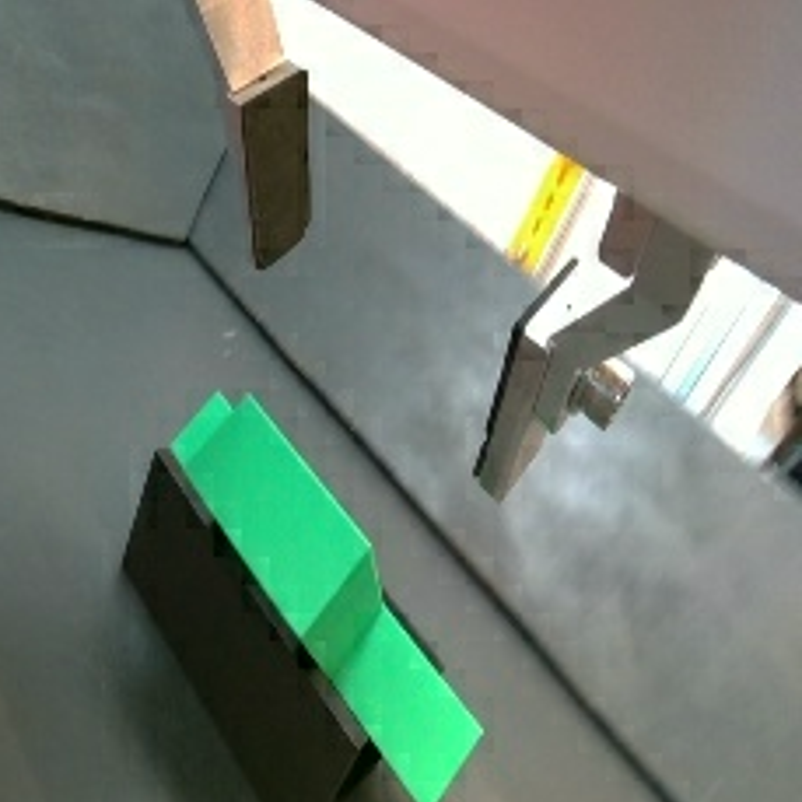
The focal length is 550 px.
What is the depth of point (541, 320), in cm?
10.2
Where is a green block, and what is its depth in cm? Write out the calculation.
Location: (306, 551)
Edge pixels: (292, 624), (372, 567)
Apparent size = √((372 − 292)² + (624 − 567)²) = 98 px
Physical size ≈ 2.9 cm
Distance = focal length × physical size / apparent size = 550 × 2.9 / 98 = 16.3 cm
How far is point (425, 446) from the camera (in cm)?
43.5
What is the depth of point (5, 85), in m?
0.397
